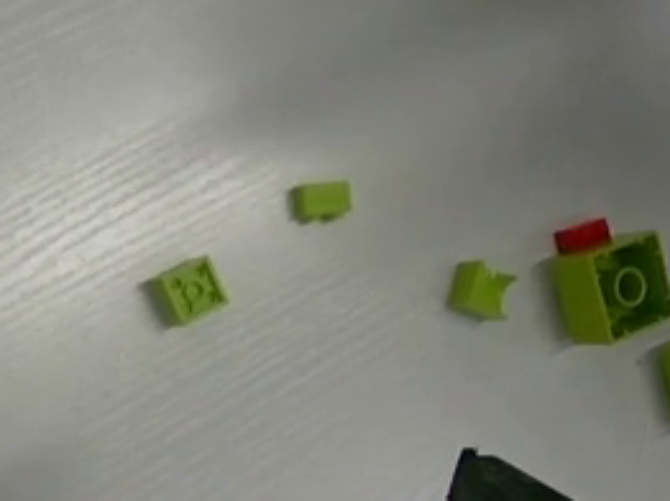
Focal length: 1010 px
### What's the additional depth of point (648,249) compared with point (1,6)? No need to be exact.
about 8 centimetres

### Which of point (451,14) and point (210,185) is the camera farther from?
point (451,14)

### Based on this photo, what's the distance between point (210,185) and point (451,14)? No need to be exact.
about 11 centimetres

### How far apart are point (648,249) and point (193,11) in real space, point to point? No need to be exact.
about 17 centimetres

